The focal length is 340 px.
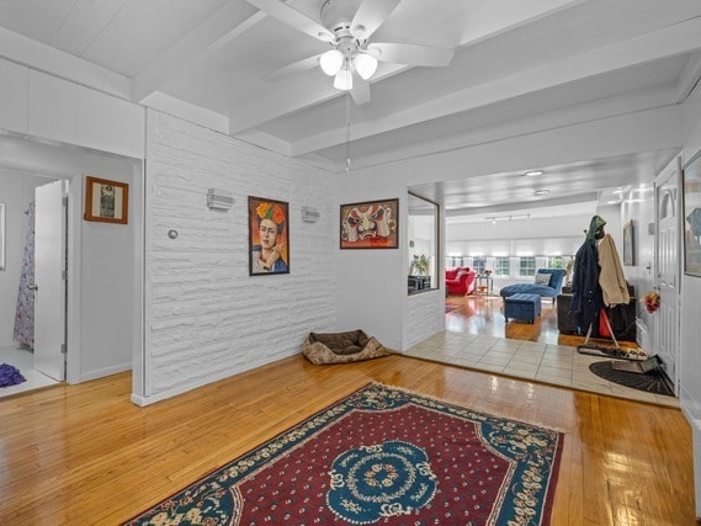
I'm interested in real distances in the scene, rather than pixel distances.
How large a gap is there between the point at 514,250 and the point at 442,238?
6.71m

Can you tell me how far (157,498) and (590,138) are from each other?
4.48 meters

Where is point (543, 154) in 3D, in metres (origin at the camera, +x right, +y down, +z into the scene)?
(2.02, -1.13, 3.56)

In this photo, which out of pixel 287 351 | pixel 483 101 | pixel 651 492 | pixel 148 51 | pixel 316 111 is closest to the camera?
pixel 651 492

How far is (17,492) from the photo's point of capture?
6.01 ft

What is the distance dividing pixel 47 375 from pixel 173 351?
1.79 meters

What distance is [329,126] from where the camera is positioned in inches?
154

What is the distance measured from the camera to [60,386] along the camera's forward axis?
134 inches

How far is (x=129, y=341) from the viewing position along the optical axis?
398 centimetres

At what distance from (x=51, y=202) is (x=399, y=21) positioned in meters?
4.09

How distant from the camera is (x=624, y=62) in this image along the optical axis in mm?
2382

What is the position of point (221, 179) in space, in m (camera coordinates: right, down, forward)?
(-1.39, -0.90, 3.60)

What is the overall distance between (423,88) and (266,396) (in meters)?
3.15

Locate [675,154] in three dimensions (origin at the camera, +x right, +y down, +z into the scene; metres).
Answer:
(2.97, -0.99, 3.13)

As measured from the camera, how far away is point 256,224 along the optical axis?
396 centimetres

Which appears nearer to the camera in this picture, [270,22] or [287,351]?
[270,22]

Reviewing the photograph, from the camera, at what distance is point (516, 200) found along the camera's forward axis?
6.04 meters

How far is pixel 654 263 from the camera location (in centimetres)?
400

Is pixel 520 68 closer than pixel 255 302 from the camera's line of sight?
Yes

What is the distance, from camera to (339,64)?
76.8 inches

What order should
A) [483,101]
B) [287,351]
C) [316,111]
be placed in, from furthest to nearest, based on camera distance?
[287,351], [316,111], [483,101]

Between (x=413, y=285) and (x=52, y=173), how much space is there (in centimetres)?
451

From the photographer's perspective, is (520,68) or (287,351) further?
(287,351)
